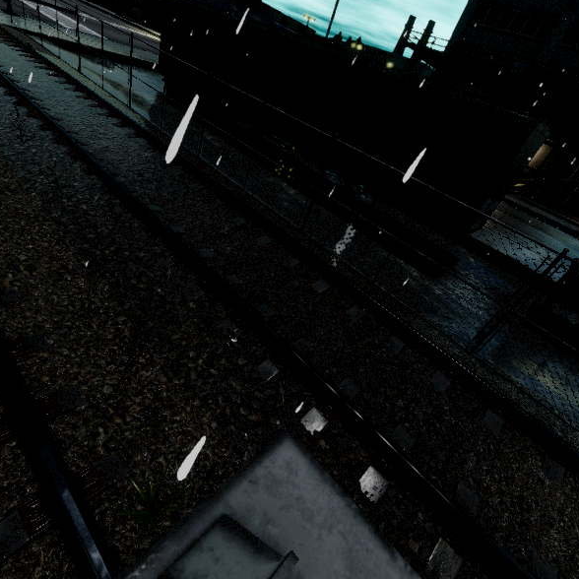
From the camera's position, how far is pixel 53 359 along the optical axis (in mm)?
3014

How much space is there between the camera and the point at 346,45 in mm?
74736

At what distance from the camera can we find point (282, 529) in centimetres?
126

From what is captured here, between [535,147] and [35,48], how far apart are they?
18.5 metres

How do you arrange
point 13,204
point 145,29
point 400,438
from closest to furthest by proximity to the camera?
point 400,438 < point 13,204 < point 145,29

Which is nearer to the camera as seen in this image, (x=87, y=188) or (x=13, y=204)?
(x=13, y=204)

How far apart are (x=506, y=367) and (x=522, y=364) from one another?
75cm

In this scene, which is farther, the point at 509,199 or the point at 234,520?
the point at 509,199

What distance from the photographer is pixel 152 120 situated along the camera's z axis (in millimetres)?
10546

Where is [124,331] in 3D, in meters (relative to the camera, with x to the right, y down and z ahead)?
(-1.88, 0.47, 3.64)

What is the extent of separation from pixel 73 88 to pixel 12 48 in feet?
15.2

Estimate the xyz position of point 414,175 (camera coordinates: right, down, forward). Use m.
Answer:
(3.21, -2.93, 7.96)

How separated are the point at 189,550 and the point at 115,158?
7.83 meters

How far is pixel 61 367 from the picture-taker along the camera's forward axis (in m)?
2.98

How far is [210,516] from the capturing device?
122 cm

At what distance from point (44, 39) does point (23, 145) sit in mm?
15597

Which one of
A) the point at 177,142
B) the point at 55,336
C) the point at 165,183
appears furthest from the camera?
the point at 165,183

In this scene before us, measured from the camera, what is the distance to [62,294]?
3696 mm

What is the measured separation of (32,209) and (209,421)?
436 centimetres

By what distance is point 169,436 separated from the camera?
2.88 m

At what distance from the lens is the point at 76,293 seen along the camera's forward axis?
3.79 metres

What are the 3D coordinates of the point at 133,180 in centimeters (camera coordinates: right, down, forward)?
(-317, -223, 639)

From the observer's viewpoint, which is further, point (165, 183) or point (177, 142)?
point (165, 183)
